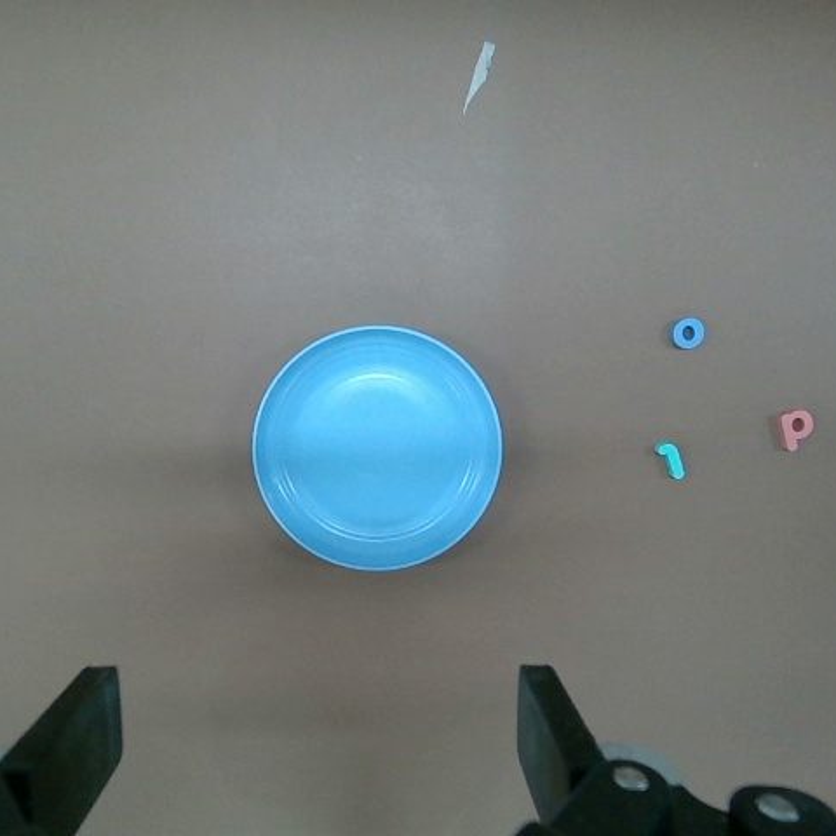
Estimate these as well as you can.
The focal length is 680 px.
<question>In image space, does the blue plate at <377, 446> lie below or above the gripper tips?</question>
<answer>above</answer>
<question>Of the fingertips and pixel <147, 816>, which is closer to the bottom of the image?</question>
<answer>pixel <147, 816></answer>
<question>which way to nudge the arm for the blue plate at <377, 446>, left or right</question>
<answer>right</answer>
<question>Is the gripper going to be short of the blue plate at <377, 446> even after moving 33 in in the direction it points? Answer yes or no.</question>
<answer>no</answer>
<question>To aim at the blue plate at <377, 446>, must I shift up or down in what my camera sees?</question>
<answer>up</answer>
